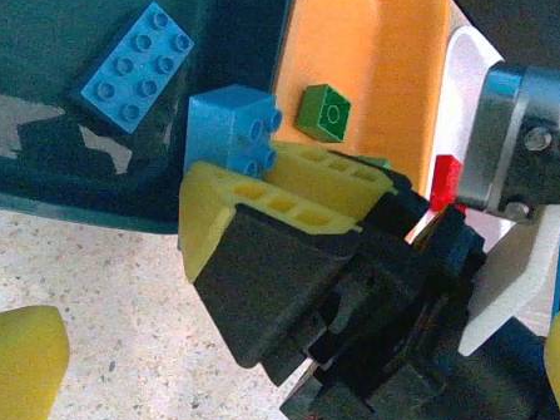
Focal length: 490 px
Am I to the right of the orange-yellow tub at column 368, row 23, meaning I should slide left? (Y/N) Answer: N
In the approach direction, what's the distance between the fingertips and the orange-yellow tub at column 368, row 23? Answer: roughly 346 mm
